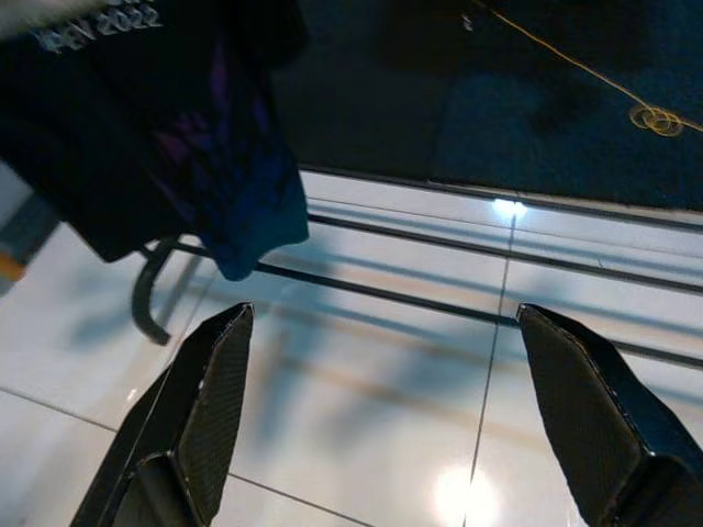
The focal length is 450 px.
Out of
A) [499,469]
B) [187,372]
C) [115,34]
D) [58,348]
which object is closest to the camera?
[187,372]

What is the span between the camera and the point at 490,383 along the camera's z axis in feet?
2.24

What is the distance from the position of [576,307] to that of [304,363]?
463mm

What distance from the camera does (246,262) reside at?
67.1 cm

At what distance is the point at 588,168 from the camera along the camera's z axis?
0.85 metres

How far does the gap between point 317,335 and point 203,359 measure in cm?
72.8

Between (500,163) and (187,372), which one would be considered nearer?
(187,372)

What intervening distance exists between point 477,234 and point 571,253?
0.541 feet

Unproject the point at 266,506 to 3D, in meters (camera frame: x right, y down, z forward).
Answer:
(-0.124, 0.365, 0.644)

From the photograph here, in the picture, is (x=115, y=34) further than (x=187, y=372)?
Yes

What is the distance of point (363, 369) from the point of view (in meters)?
0.75

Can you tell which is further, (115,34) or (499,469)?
(499,469)

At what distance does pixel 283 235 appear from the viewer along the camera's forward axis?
667 millimetres

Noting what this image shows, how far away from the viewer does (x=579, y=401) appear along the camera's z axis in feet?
0.28

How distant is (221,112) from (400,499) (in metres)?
0.56

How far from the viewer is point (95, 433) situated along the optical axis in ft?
2.48

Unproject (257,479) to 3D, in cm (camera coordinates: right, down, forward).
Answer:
(-14.2, 33.6, 66.7)

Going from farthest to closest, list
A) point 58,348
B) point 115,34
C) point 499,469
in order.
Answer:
point 58,348 → point 499,469 → point 115,34

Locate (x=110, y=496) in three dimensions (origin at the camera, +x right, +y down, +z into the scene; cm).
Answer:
(-3.4, 3.4, 6.3)

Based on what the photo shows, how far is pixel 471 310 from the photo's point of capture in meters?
0.75

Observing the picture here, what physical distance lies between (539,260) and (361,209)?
14.29 inches

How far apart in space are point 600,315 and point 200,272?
0.74 m

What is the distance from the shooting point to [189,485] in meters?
0.07
